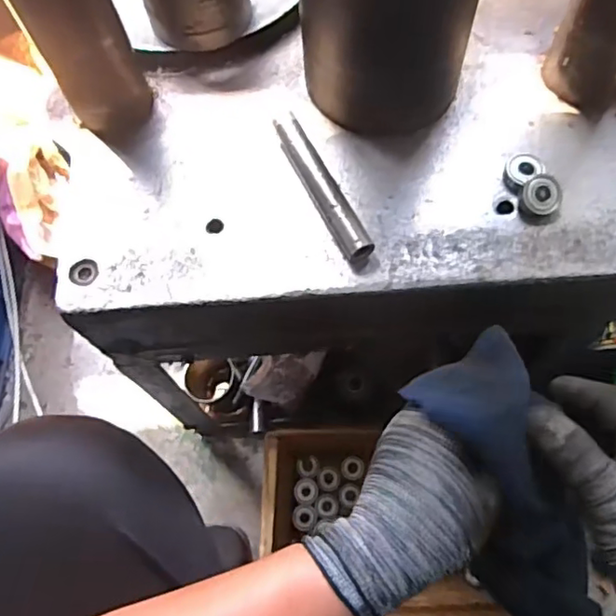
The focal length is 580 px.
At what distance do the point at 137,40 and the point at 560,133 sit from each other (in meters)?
0.357

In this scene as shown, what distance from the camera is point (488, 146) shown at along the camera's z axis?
46.2 centimetres

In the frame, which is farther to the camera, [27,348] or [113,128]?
[27,348]

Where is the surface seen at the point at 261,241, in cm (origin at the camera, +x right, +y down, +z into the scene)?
(-3.4, -5.0, 44.3)

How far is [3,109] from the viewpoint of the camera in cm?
91.4

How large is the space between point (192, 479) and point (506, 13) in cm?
66.2

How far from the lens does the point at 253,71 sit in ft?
1.652

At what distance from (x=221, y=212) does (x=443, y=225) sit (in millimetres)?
171

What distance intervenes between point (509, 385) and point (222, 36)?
14.17 inches

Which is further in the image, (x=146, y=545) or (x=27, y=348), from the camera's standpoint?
(x=27, y=348)

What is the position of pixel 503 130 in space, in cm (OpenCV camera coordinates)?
(16.2, -14.6, 46.7)

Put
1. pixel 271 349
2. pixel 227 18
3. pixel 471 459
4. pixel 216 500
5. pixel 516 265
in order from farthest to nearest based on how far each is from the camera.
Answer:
pixel 216 500
pixel 271 349
pixel 227 18
pixel 516 265
pixel 471 459

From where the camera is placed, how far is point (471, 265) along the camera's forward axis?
0.423m

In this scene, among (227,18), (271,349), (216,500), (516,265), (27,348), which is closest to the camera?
(516,265)

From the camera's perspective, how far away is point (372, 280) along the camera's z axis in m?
0.423

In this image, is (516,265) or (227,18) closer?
(516,265)

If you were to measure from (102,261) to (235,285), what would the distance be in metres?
0.102

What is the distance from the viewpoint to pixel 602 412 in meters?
0.350

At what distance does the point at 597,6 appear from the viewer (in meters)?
0.403

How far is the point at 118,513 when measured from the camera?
34.5 centimetres

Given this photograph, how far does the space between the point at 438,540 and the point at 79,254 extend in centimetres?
32.3

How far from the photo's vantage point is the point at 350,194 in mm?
451

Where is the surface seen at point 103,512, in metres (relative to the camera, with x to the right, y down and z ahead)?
(-0.117, 0.118, 0.342)
